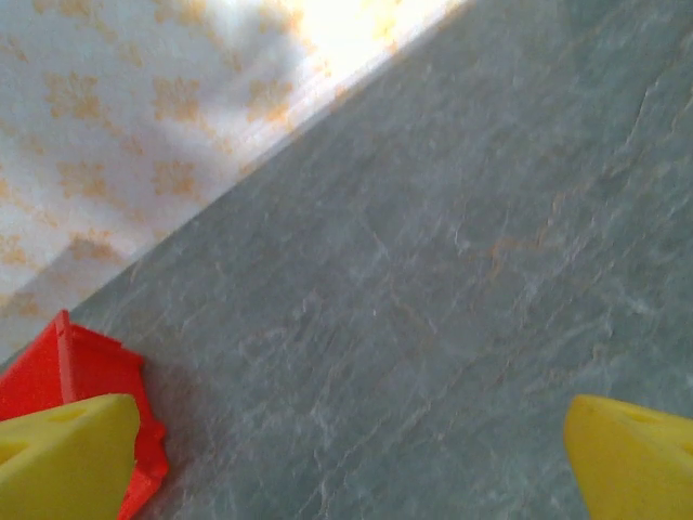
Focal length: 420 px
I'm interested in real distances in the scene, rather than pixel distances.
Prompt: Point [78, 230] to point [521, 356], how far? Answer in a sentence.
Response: The estimated distance from point [521, 356] to point [78, 230] is 50.7 centimeters.

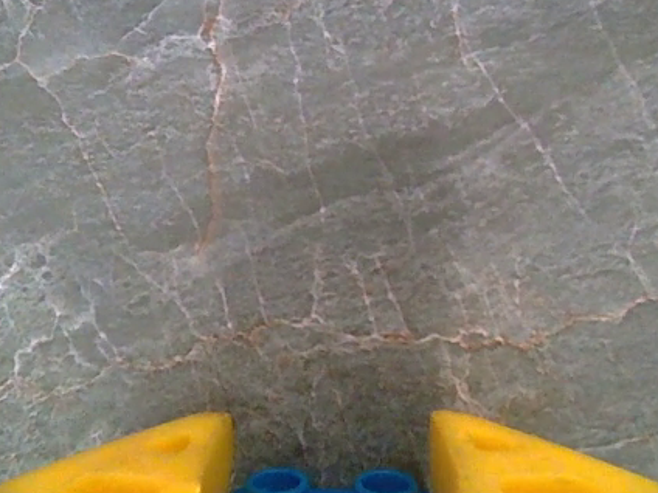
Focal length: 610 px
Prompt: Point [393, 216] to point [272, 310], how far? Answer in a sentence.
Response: The estimated distance from point [272, 310] to point [393, 216] is 2.5 centimeters.

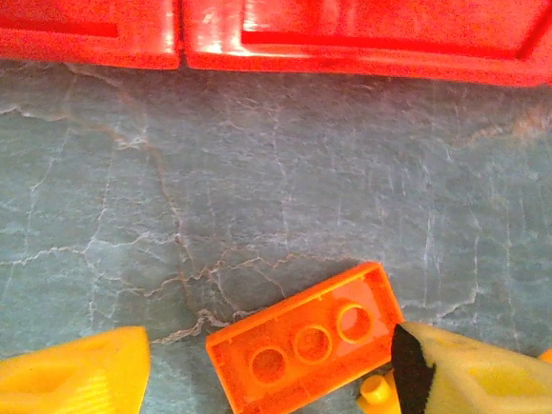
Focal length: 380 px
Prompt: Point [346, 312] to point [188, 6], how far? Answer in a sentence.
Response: The estimated distance from point [188, 6] to point [346, 312] is 10.4 centimeters.

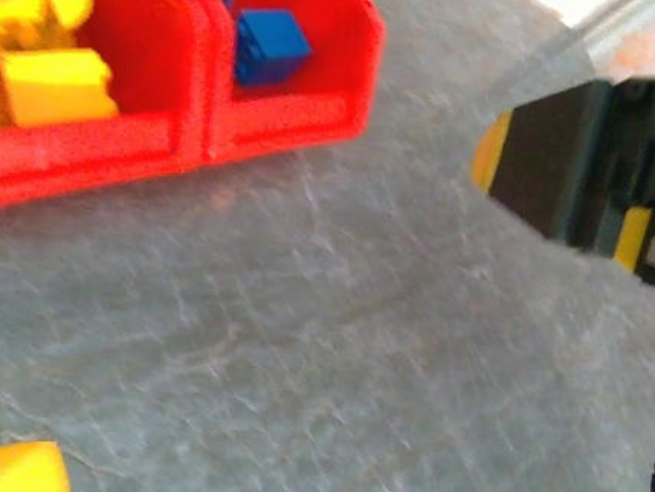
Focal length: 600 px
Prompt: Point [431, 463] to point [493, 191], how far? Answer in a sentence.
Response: The estimated distance from point [493, 191] to point [431, 463] is 17.9 centimeters.

